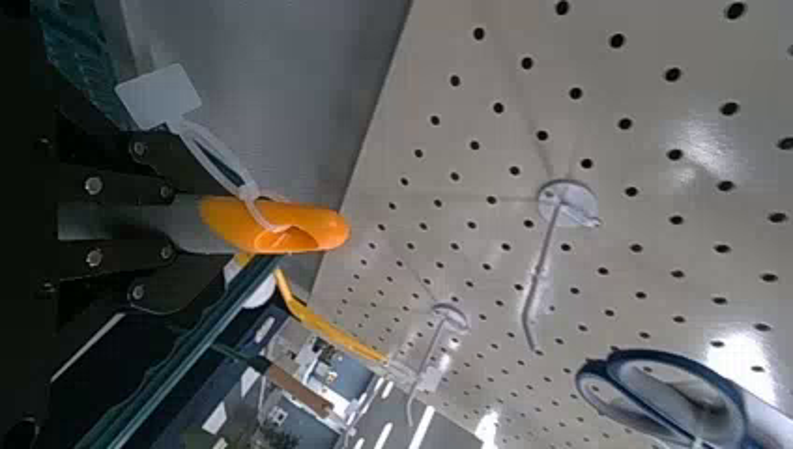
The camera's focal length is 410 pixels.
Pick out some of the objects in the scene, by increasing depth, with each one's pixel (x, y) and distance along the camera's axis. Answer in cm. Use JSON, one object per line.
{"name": "blue scissors", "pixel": [677, 401], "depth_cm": 18.9}
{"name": "white pegboard hook", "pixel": [565, 202], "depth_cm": 24.3}
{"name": "yellow handled tool", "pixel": [309, 318], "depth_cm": 33.6}
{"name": "white pegboard hook", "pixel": [451, 317], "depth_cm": 37.4}

